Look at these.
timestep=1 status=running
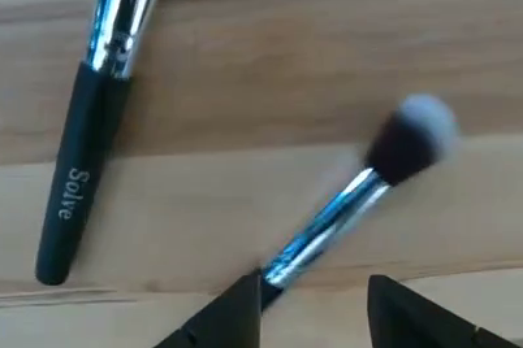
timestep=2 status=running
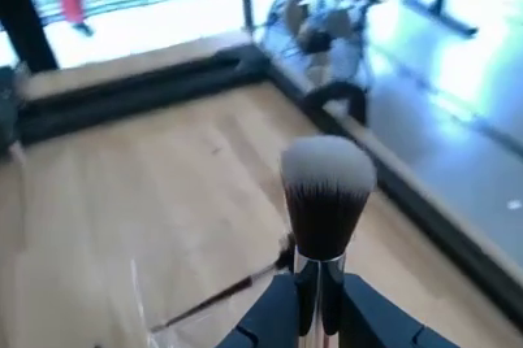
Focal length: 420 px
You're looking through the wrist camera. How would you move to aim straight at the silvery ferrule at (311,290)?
left by 0.004 metres, up by 0.007 metres

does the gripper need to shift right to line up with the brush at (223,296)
no

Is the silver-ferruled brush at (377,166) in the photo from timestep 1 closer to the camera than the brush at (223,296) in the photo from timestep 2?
yes

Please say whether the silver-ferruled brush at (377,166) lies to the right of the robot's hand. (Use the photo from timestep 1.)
yes

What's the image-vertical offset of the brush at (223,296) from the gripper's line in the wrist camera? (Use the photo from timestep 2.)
down by 0.112 metres

